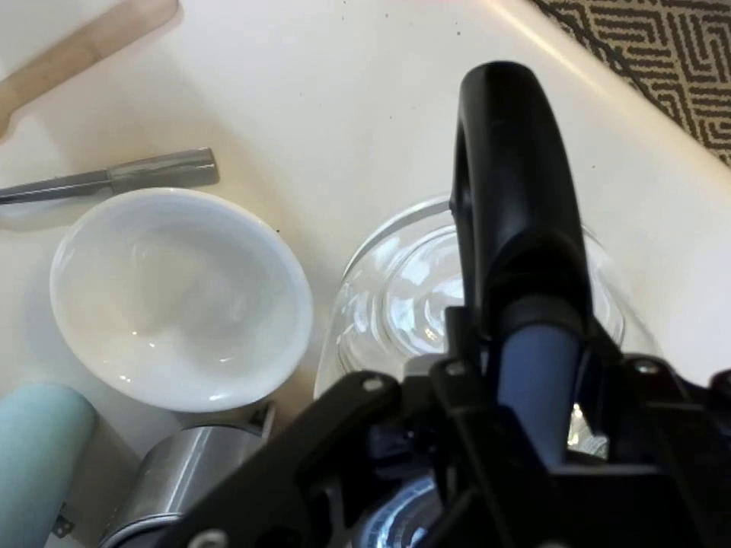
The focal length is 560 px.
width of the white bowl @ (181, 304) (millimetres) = 140
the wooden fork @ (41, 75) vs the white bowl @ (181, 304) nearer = wooden fork
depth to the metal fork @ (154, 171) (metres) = 0.30
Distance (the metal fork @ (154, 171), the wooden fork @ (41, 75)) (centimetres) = 7
